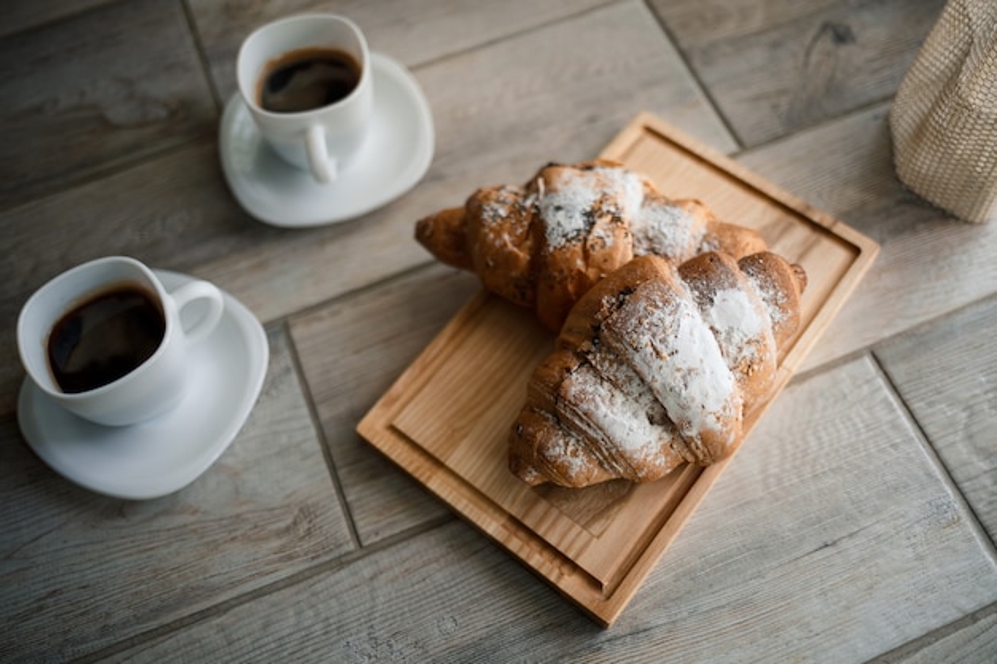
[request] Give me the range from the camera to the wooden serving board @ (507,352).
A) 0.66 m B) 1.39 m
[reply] A) 0.66 m
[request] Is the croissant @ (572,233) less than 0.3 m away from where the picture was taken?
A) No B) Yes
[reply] A) No
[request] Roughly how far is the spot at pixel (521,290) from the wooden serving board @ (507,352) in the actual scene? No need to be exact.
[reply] 0.04 m.
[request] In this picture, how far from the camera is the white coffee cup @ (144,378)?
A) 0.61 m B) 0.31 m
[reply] A) 0.61 m
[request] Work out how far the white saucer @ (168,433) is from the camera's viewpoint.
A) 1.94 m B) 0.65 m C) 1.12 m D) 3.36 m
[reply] B) 0.65 m
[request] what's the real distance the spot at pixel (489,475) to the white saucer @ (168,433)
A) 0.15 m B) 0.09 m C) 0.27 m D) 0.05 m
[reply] A) 0.15 m
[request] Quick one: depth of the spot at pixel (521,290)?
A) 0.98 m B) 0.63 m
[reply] B) 0.63 m
